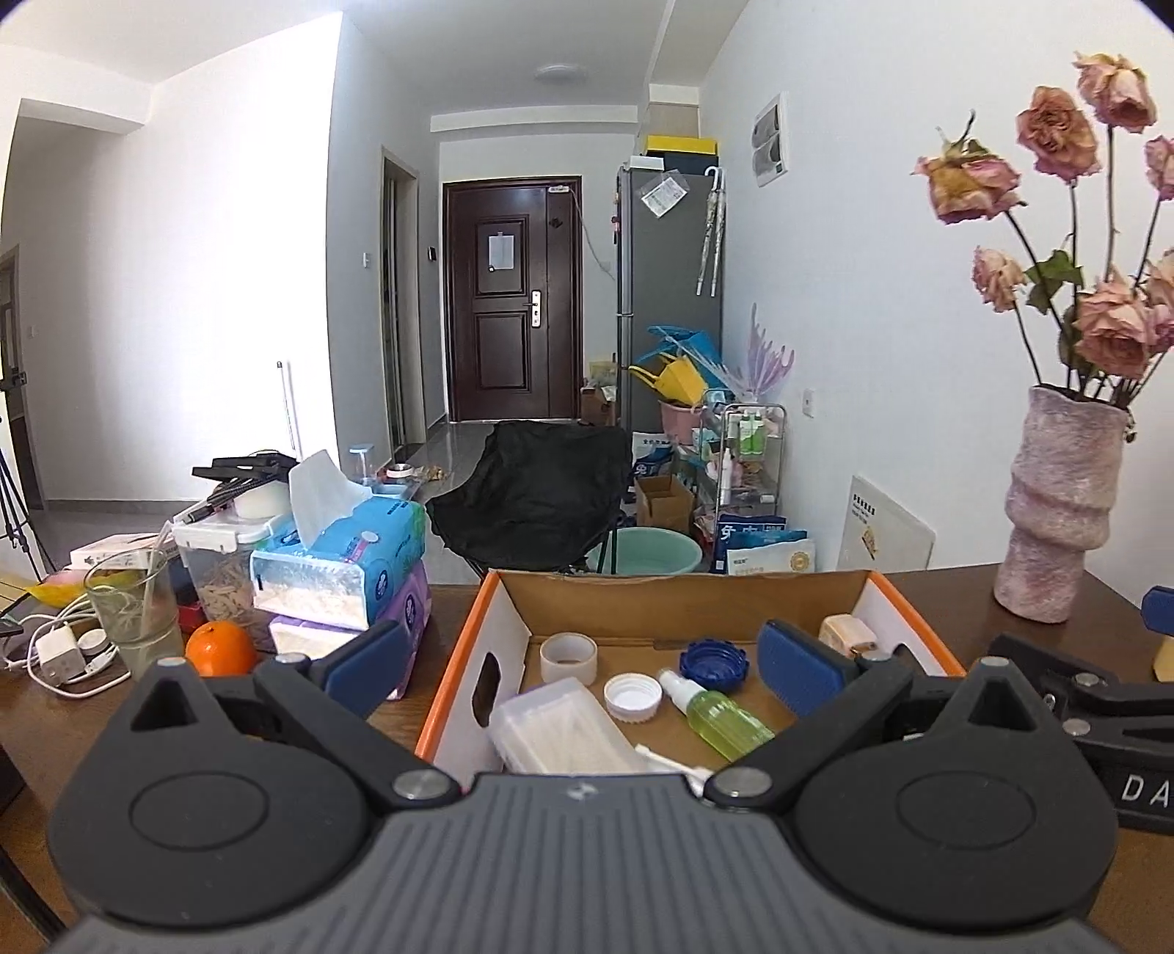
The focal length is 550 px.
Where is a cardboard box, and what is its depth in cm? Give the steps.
Position in the image: (662, 498)
Edges: (636, 498), (693, 507)
Span in pixels = √((693 - 636)² + (507 - 498)²) = 58 px
Actual span ≈ 23.6 cm
Distance = focal length · actual span / span in pixels = 550 · 23.6 / 58 = 223.8 cm
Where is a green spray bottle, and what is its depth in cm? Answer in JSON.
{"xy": [715, 717], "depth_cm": 32.3}
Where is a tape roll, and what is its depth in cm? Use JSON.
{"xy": [569, 654], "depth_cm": 41.6}
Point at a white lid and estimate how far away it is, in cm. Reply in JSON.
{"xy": [633, 697], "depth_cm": 36.4}
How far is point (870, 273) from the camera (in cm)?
123.5
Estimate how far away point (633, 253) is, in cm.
266.9
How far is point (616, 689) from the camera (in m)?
0.37
